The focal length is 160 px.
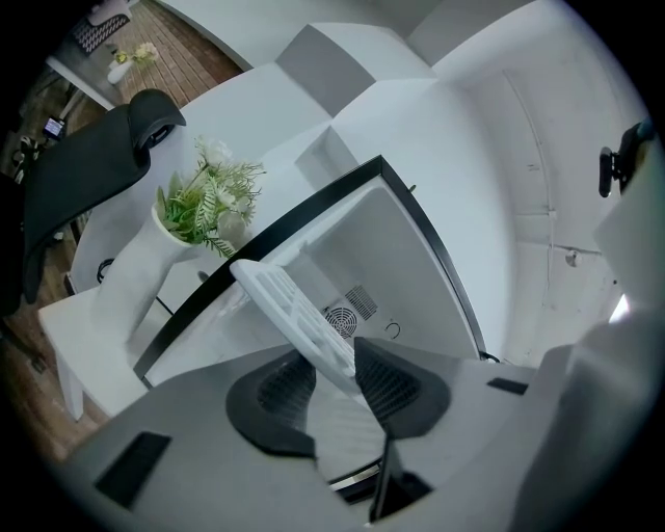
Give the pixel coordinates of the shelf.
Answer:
[292,307]

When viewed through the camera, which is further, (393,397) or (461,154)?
(461,154)

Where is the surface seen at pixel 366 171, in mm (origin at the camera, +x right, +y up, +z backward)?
(36, 101, -156)

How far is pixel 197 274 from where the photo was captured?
45.6 cm

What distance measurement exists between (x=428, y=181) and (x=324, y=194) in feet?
2.443

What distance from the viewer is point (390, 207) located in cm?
17.1

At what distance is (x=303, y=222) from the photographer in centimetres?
14.5

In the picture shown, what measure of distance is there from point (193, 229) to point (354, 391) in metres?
0.217

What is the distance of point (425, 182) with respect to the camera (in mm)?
625

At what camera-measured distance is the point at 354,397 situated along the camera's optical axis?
0.083m

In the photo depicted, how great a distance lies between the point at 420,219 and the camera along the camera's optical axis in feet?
0.544

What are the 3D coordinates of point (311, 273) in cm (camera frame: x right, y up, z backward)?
(-4.9, -2.3, -35.0)

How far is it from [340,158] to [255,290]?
0.673m

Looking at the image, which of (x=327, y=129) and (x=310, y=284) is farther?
(x=327, y=129)

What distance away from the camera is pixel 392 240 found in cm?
20.6

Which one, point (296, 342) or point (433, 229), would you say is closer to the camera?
point (296, 342)

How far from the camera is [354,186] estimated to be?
0.153 meters

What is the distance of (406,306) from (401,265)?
12.2 cm
